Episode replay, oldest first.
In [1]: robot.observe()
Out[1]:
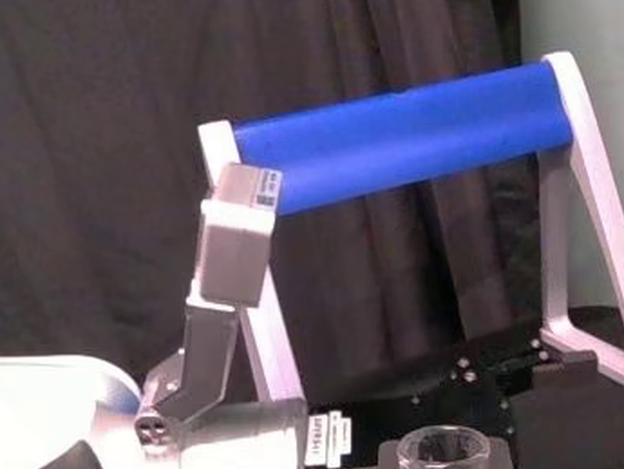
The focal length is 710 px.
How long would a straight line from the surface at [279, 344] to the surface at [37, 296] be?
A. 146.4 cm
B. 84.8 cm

B. 84.8 cm

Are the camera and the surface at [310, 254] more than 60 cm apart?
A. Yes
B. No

A. Yes

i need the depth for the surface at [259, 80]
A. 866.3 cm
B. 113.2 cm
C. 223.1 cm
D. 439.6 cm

B. 113.2 cm

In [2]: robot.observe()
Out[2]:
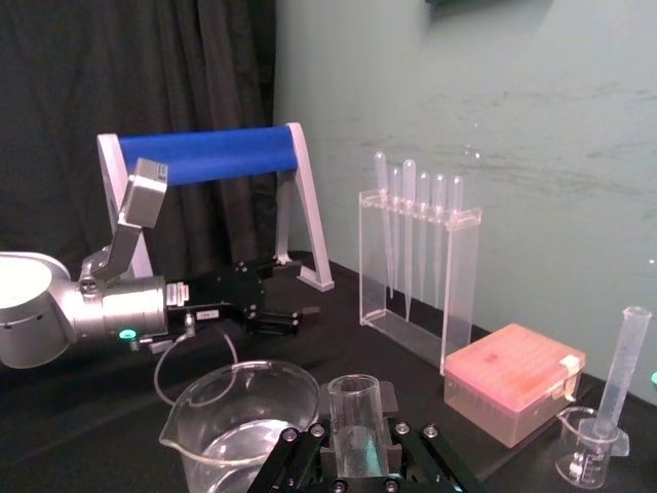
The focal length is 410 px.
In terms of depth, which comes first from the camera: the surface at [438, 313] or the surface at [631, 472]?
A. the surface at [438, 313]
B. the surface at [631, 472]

B. the surface at [631, 472]

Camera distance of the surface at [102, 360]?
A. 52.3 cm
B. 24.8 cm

A. 52.3 cm

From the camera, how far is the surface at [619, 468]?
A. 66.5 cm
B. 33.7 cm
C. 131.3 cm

B. 33.7 cm

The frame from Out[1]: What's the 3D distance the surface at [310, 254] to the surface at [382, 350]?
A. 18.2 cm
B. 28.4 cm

A. 18.2 cm

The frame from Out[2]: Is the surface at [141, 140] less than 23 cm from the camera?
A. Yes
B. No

B. No

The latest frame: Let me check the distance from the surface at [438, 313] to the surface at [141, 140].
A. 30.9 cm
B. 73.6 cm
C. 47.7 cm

C. 47.7 cm

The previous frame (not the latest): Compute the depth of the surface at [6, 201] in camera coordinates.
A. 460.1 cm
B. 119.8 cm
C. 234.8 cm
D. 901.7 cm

B. 119.8 cm

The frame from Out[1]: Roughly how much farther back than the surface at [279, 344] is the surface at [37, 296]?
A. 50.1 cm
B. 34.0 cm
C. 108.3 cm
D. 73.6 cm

D. 73.6 cm

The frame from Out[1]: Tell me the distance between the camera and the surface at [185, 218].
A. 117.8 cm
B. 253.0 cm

A. 117.8 cm

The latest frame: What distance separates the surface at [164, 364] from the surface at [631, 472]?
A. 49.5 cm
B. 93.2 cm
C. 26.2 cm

A. 49.5 cm

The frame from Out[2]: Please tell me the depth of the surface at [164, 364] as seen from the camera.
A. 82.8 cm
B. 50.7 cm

B. 50.7 cm

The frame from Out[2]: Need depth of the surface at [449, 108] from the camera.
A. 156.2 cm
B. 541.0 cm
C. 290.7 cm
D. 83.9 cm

D. 83.9 cm

